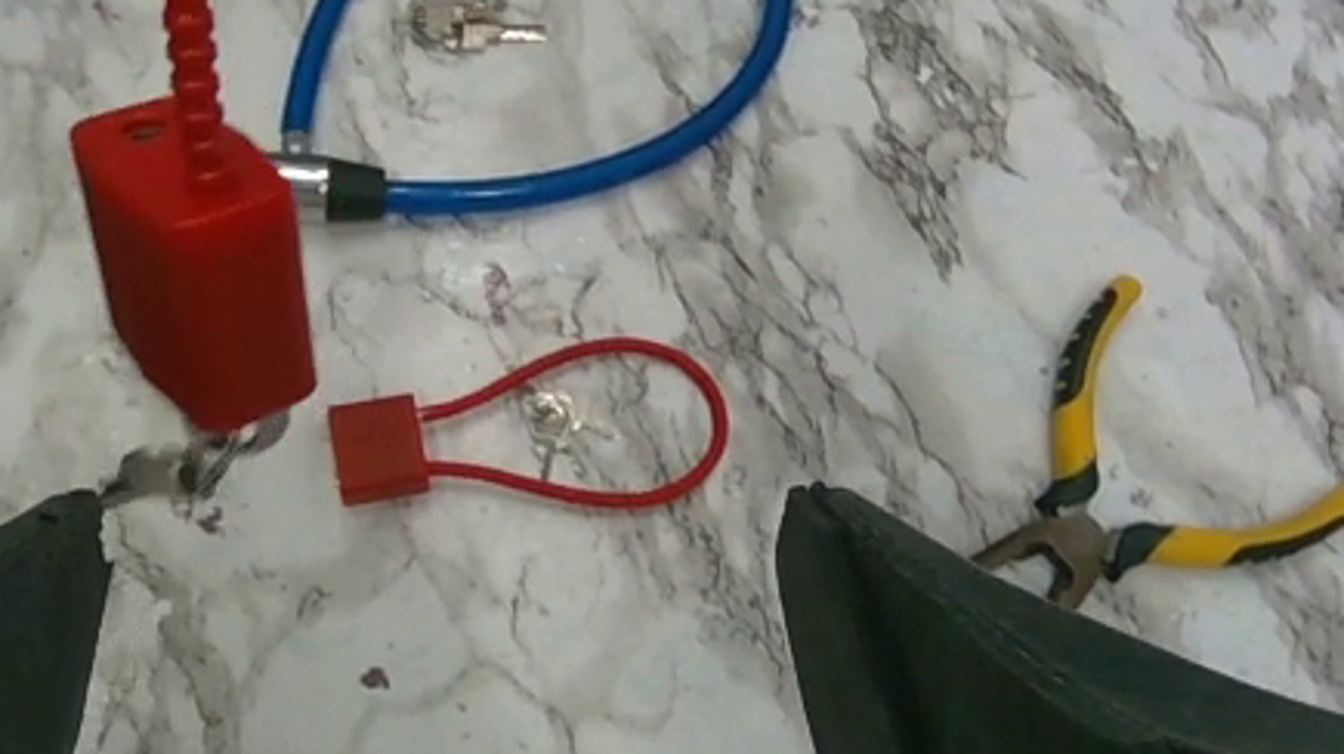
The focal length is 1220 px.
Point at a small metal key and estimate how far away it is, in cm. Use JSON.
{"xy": [449, 23], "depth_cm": 49.0}
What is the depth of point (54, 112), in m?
0.478
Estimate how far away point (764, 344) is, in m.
0.447
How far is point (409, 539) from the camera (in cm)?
41.9
